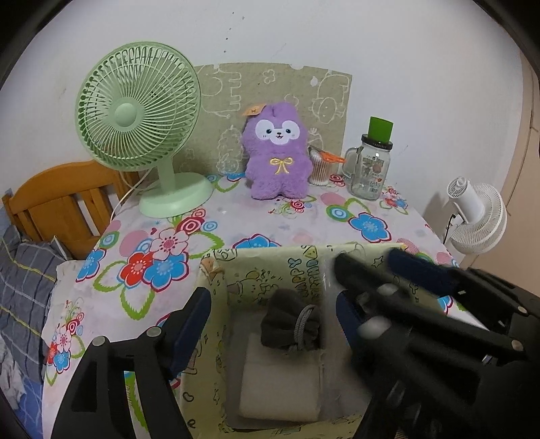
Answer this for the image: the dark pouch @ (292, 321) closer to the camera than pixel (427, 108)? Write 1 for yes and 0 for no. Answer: 1
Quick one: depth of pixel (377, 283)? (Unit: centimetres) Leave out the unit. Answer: 8.7
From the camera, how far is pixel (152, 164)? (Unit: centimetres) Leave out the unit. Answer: 28.8
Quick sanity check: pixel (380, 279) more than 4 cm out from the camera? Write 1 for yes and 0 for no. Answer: 1
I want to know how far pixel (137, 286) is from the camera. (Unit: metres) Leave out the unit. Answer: 0.242
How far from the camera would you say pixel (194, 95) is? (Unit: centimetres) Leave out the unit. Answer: 23.2
